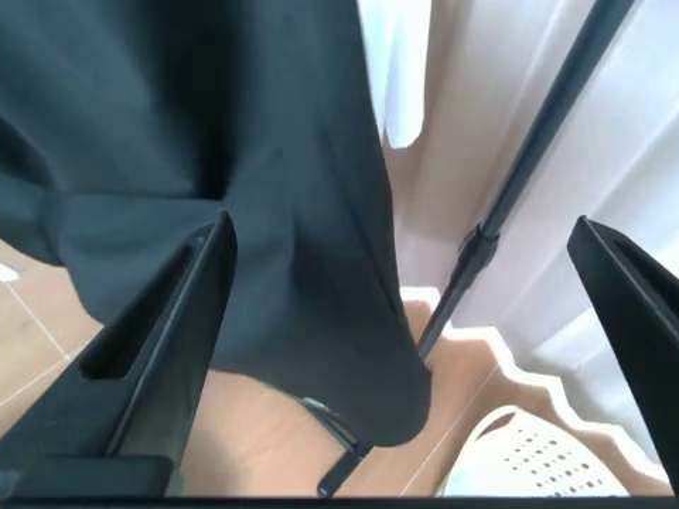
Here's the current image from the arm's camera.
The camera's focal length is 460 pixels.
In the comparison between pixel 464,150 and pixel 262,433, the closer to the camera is pixel 464,150.
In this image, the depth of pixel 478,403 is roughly 45.4 in.
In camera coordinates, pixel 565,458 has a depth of 30.5 in.
